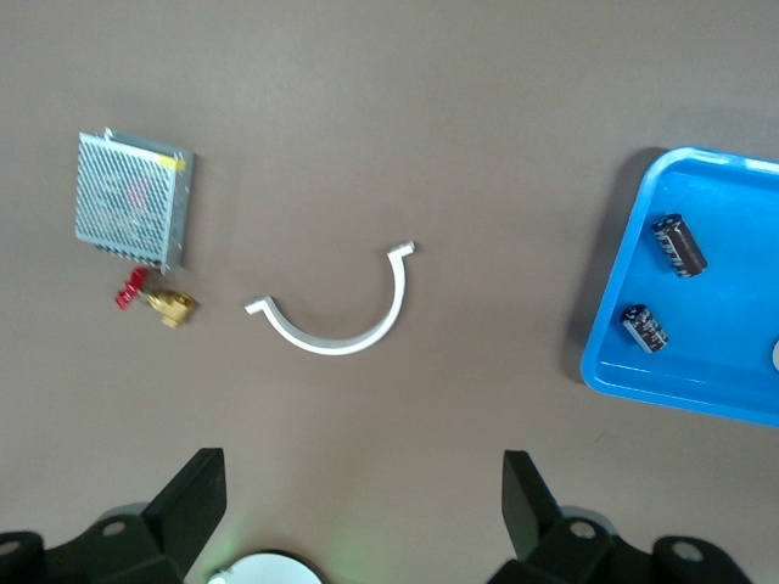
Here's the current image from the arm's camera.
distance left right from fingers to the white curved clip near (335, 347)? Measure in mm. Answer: 56 to the left
